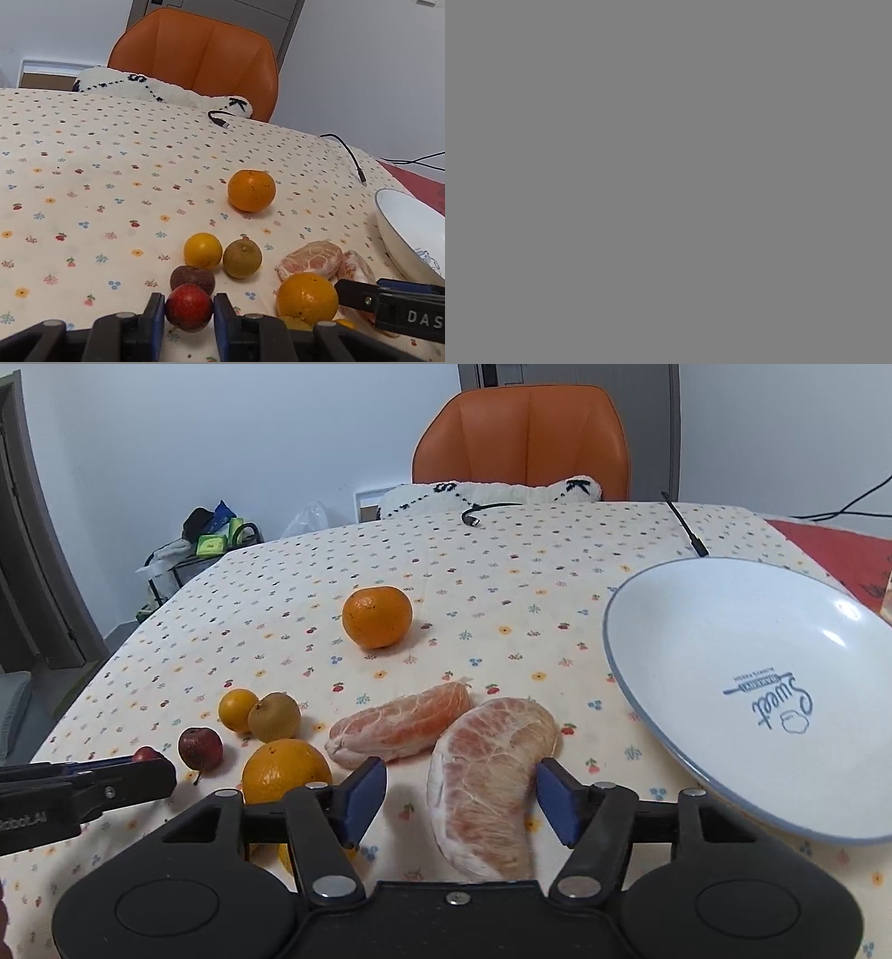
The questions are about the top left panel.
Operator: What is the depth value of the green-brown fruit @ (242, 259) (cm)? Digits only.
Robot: 21.2
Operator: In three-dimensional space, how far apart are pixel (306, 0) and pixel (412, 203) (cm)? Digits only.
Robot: 166.2
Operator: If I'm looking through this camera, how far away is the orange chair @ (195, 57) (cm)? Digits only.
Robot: 93.4
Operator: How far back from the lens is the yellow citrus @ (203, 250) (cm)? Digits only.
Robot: 20.8
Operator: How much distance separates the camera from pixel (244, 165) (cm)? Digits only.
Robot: 39.6
